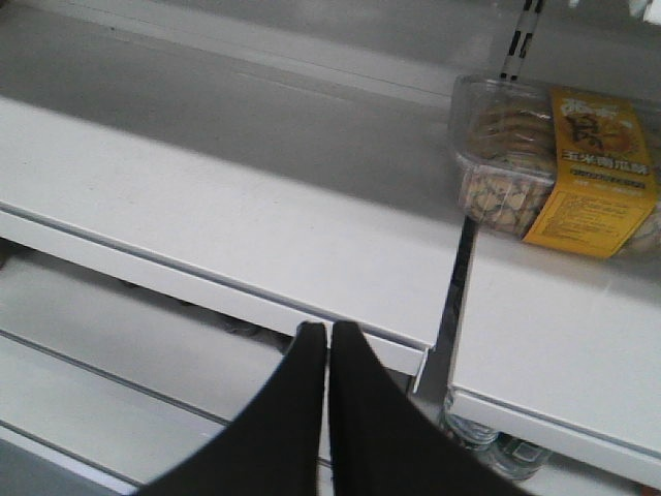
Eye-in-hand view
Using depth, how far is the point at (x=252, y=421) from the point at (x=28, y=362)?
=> Straight line: 29.2 inches.
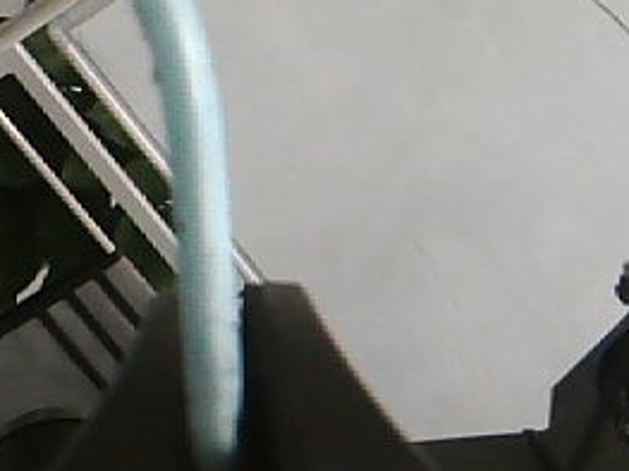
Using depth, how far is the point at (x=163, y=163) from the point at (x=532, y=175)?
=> Straight line: 14.9 inches.
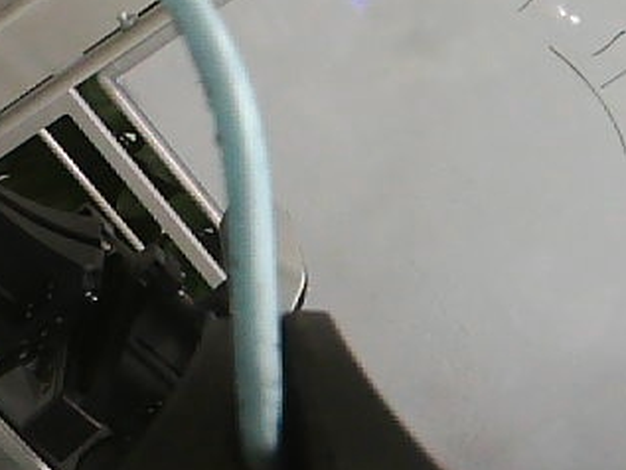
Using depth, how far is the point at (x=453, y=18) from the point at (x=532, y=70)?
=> Straight line: 4.4 inches.
